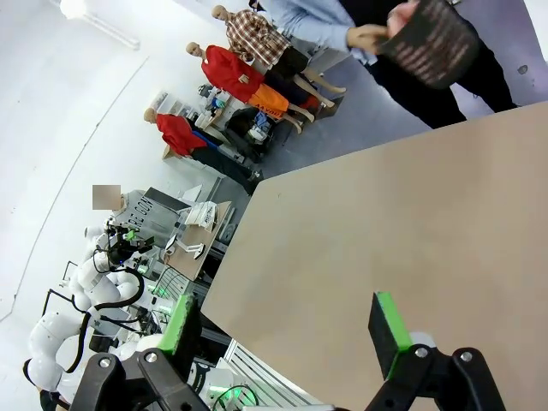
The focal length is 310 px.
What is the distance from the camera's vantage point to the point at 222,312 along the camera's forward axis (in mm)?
1004

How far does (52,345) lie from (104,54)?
4262 mm

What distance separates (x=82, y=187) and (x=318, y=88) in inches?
131.49

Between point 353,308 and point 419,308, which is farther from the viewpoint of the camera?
point 353,308

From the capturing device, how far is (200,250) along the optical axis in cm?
207.2

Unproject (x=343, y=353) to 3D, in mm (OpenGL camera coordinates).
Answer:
(124, -260, -518)

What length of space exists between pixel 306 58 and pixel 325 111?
25.71 inches

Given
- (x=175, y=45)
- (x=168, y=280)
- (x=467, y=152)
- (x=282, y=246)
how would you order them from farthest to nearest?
(x=175, y=45) > (x=168, y=280) > (x=282, y=246) > (x=467, y=152)

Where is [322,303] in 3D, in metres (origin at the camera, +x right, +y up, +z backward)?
(0.099, -0.198, -0.639)

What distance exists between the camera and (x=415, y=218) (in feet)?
1.769

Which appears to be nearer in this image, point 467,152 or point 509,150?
point 509,150

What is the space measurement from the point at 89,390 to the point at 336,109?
3.350 metres

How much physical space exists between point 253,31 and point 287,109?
3.666ft

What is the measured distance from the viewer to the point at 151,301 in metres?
2.183

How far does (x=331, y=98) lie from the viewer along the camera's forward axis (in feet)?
11.135

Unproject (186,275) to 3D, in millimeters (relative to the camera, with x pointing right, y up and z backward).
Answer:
(-633, -457, -2105)

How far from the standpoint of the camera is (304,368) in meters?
0.576

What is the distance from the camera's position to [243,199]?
4.249 meters

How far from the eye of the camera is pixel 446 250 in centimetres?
45.1

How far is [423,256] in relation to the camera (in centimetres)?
48.6

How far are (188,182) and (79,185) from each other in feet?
5.274

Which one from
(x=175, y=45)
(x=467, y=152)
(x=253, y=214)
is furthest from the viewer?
(x=175, y=45)

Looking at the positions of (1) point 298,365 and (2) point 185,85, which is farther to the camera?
(2) point 185,85
